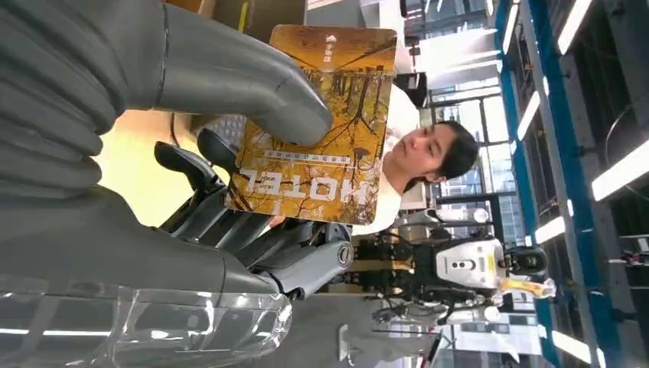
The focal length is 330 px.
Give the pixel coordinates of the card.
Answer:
(353, 115)

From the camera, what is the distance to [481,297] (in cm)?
179.7

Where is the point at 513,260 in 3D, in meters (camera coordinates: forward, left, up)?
(1.791, -1.023, -0.403)

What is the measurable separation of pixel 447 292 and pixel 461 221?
1.311 feet

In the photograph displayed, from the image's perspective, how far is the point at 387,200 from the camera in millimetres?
1069

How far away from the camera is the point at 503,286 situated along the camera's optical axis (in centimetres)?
171.6

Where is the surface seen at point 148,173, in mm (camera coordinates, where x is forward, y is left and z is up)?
(477, 256, 18)

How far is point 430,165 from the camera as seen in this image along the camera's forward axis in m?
0.955

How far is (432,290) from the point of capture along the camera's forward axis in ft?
6.104

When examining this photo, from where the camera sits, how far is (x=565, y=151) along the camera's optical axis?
311.7 cm

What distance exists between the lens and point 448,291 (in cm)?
183.4

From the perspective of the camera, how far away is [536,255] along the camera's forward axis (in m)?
1.786

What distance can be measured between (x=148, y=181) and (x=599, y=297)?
3.786 metres

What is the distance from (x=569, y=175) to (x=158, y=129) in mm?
3619

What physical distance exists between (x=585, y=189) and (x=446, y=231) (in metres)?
2.034
